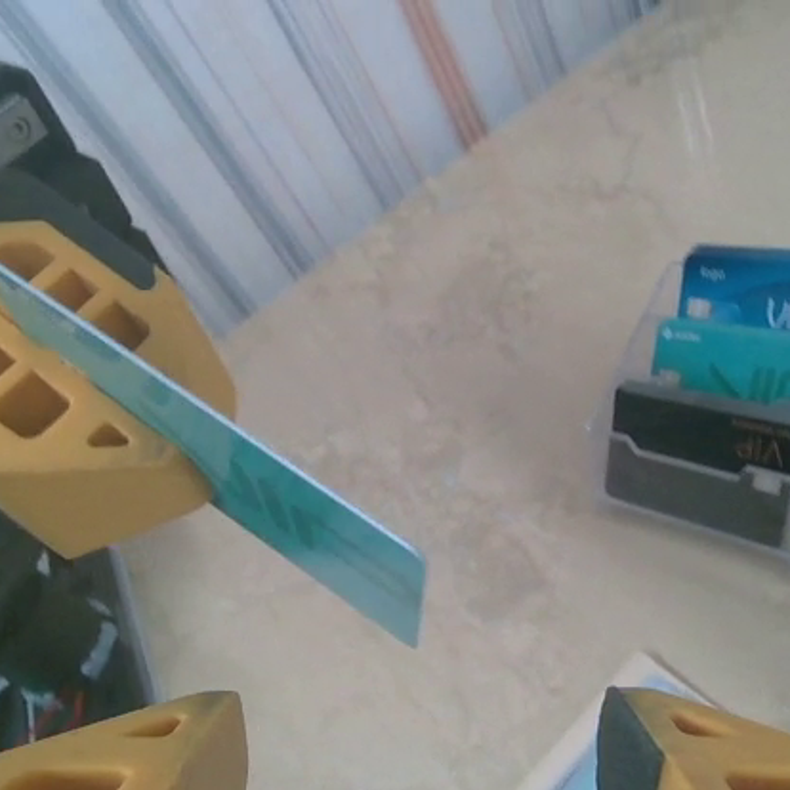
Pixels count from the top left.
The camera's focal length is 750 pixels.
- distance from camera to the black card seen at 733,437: 326 millimeters
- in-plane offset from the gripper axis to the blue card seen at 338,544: left 14 millimeters and up 7 millimeters
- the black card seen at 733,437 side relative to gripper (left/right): right
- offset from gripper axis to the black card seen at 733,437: right 132 millimeters and down 68 millimeters
